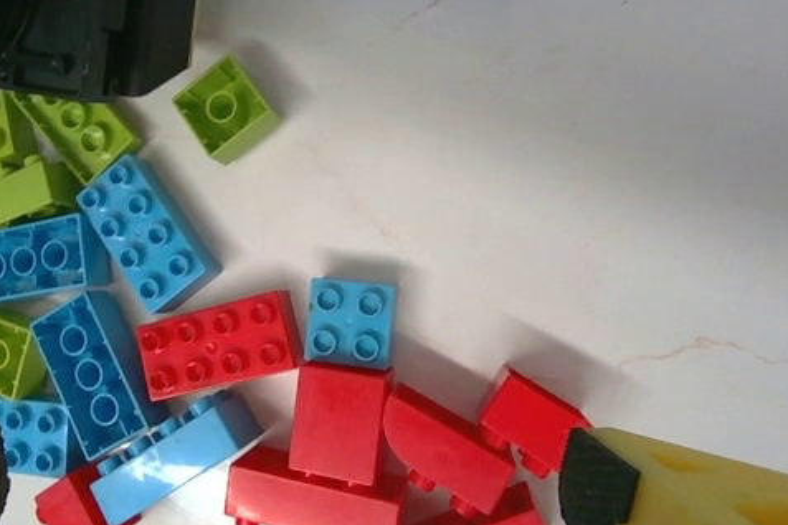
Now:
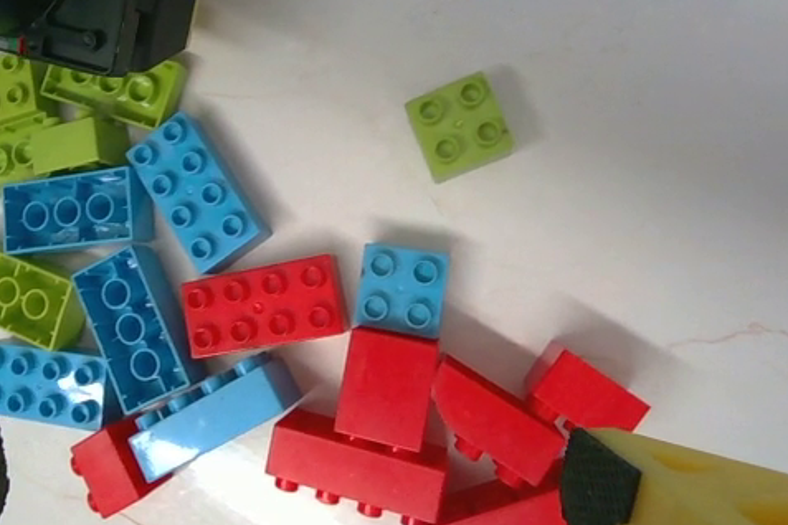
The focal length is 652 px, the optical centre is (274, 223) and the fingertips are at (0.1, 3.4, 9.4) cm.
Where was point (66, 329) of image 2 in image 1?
[28, 377]
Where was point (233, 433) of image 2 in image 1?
[192, 474]
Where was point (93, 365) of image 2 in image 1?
[55, 413]
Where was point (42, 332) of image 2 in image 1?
[4, 382]
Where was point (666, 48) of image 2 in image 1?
[597, 68]
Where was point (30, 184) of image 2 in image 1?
out of view
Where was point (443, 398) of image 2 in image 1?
[394, 430]
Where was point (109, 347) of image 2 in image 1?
[69, 394]
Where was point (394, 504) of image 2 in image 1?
out of view
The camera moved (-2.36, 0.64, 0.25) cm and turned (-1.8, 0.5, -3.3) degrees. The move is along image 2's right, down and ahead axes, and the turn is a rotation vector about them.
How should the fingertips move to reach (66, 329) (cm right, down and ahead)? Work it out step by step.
Same point in image 1: (28, 377)
Lens distortion: small
Without the rotation = (28, 377) rotated by (1.8, -0.5, 3.3) degrees = (15, 342)
Disparity in x = 15 - 66 = -51 px
Pixels from centre = 15 - 274 = -259 px
Depth = (focal length * move right - pixels from centre * move ahead) / disparity = (652 * (-2.36) - (-259) * 0.25) / (-51) = (-1538.72 - (-64.75)) / (-51) = -1473.97 / (-51) = 28.9 cm
Right of the camera = (x - centre x) * depth / focal length = (66 - 274) * 28.9 / 652 = -9.2 cm
Down from the camera = (y - centre y) * depth / focal length = (329 - 223) * 28.9 / 652 = 4.7 cm
Offset = (right, down, depth) - fingertips = (-9.2, 4.7, 28.9) - (0.1, 3.4, 9.4) = (-9.3, 1.3, 19.5) cm
If I closed now, would that point be between the fingertips? no
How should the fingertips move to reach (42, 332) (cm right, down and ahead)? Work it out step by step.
Same point in image 1: (4, 382)
Lens distortion: small
Without the rotation = (4, 382) rotated by (1.8, -0.5, 3.3) degrees = (-9, 345)
Disparity in x = -9 - 42 = -51 px
Pixels from centre = -9 - 274 = -283 px
Depth = (focal length * move right - pixels from centre * move ahead) / disparity = (652 * (-2.36) - (-283) * 0.25) / (-51) = (-1538.72 - (-70.75)) / (-51) = -1467.97 / (-51) = 28.8 cm
Right of the camera = (x - centre x) * depth / focal length = (42 - 274) * 28.8 / 652 = -10.2 cm
Down from the camera = (y - centre y) * depth / focal length = (332 - 223) * 28.8 / 652 = 4.8 cm
Offset = (right, down, depth) - fingertips = (-10.2, 4.8, 28.8) - (0.1, 3.4, 9.4) = (-10.3, 1.4, 19.4) cm
If I closed now, would that point be between the fingertips? no
